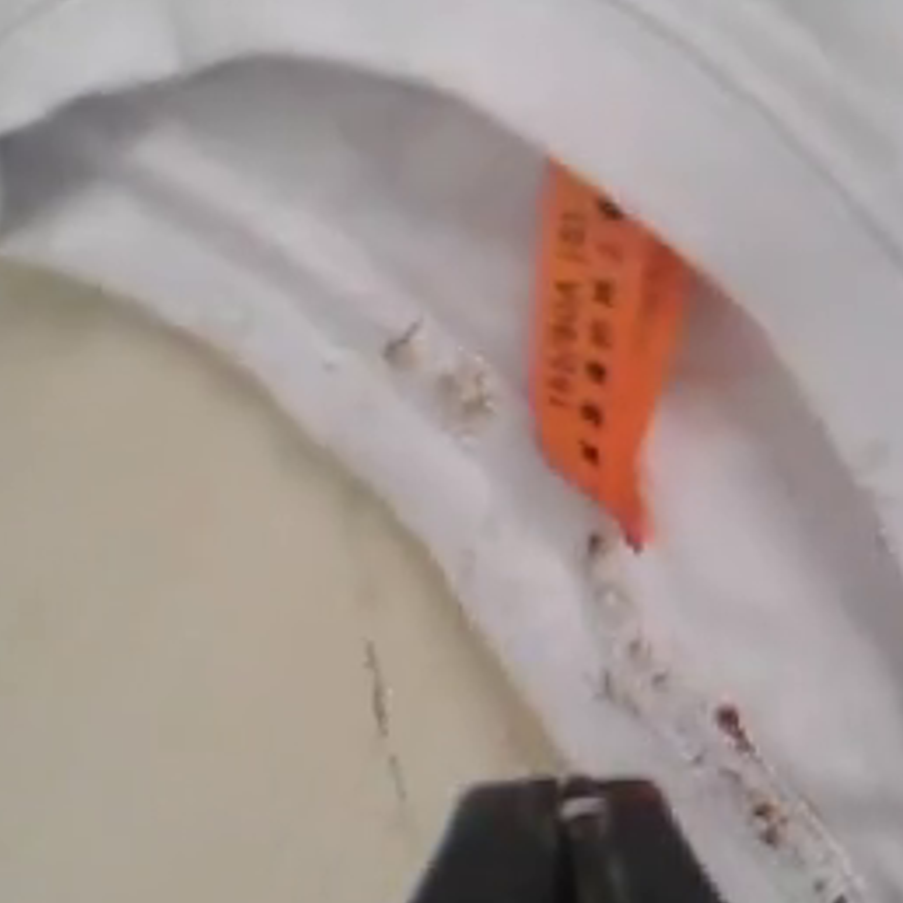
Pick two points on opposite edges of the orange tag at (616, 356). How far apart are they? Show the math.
Real span ~ 1.8 cm
Edges: (531, 349), (674, 361)
Span in the image = sqrt((674 - 531)**2 + (361 - 349)**2) = 144 px
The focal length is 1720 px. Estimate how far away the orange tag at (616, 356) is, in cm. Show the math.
Depth = focal length * real span / span in the image = 1720 * 1.8 / 144 = 21.5 cm
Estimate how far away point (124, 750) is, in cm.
27.3
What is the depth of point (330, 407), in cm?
23.6
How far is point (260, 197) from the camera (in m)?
0.237
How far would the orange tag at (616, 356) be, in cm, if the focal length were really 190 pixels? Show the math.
Depth = focal length * real span / span in the image = 190 * 1.8 / 144 = 2.4 cm
